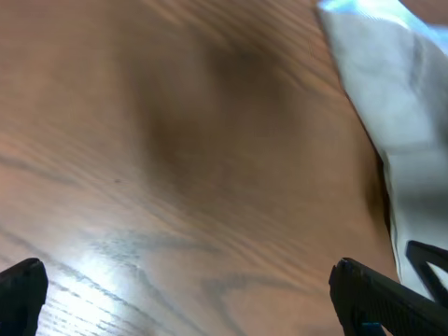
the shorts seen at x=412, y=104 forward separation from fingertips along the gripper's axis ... 0.242 m
